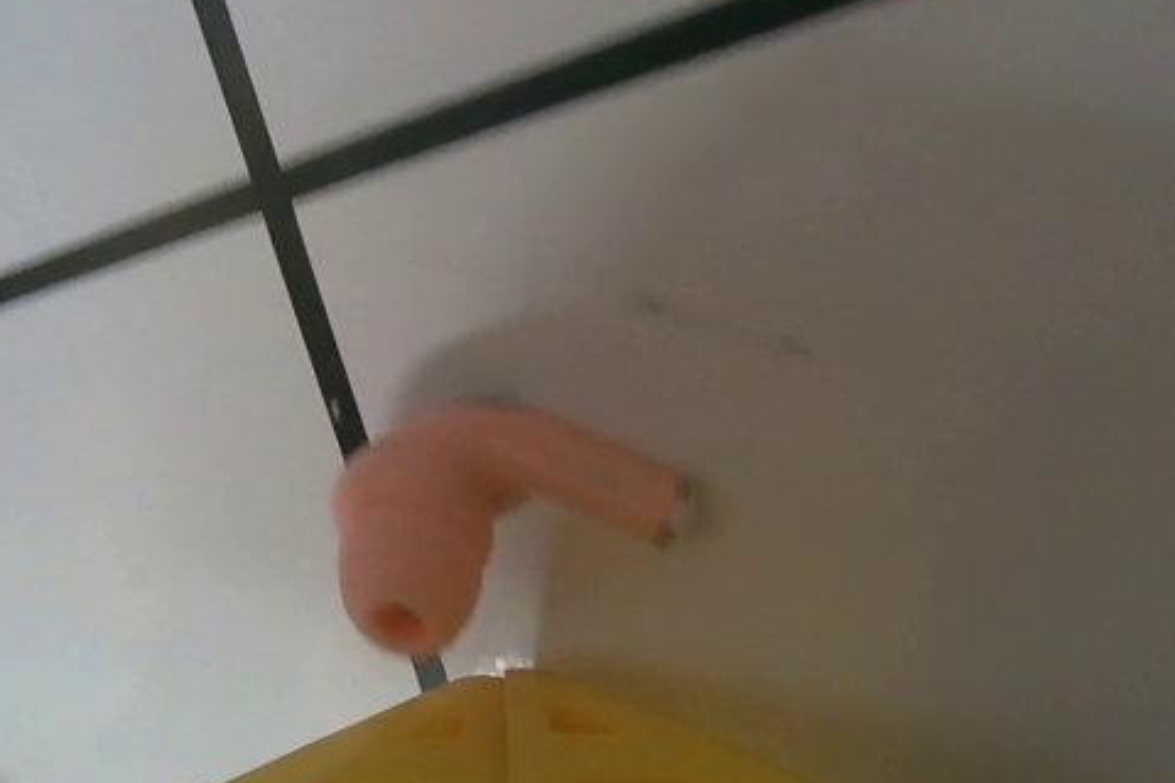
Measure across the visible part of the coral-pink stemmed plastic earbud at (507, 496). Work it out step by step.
Real size ≈ 2.7 cm
Endpoints: (342, 576), (618, 444)
Apparent size = √((618 - 342)² + (576 - 444)²) = 306 px
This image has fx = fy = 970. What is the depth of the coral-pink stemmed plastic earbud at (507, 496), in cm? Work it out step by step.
Depth = focal length × real size / apparent size = 970 × 2.7 / 306 = 8.6 cm
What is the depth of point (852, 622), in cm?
8.1
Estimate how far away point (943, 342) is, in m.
0.071
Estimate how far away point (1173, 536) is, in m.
0.068
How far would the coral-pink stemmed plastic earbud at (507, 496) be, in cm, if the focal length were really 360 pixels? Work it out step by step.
Depth = focal length × real size / apparent size = 360 × 2.7 / 306 = 3.2 cm
